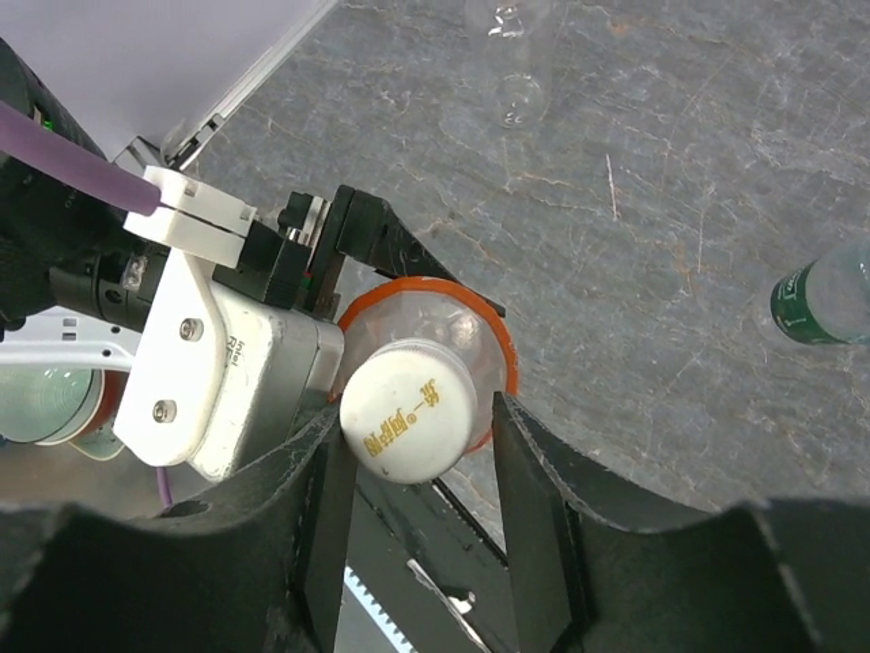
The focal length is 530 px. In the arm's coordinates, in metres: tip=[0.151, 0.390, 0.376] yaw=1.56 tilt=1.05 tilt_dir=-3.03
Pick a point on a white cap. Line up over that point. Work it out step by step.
White cap: pixel (409, 402)
Where the gripper would land: (425, 401)
Gap right in the image ~ 0.004 m
Gap up in the image ~ -0.001 m
Image right, in the arm's axes = (cos(yaw), sin(yaw)) = (cos(1.56), sin(1.56)) = (0.011, 1.000)
Image up, in the arm's axes = (-sin(yaw), cos(yaw)) = (-1.000, 0.011)
Move = gap right * image right + gap up * image up = 0.004 * (0.011, 1.000) + (-0.001) * (-1.000, 0.011) = (0.001, 0.004) m
Goal = tip + move = (0.151, 0.390) + (0.001, 0.004) = (0.152, 0.394) m
Distance to move = sqrt(0.001**2 + 0.004**2) = 0.004 m
Lined up before moving (within 0.02 m)? 0.004 < 0.02, so yes
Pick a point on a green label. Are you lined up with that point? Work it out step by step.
Green label: pixel (793, 316)
Where the gripper would land: (425, 401)
Gap right in the image ~ 0.212 m
Gap up in the image ~ 0.067 m
Image right, in the arm's axes = (cos(yaw), sin(yaw)) = (cos(1.56), sin(1.56)) = (0.011, 1.000)
Image up, in the arm's axes = (-sin(yaw), cos(yaw)) = (-1.000, 0.011)
Move = gap right * image right + gap up * image up = 0.212 * (0.011, 1.000) + 0.067 * (-1.000, 0.011) = (-0.065, 0.213) m
Goal = tip + move = (0.151, 0.390) + (-0.065, 0.213) = (0.086, 0.603) m
Distance to move = sqrt((-0.065)**2 + 0.213**2) = 0.223 m
Lined up (within 0.02 m)? 0.223 >= 0.02, so no
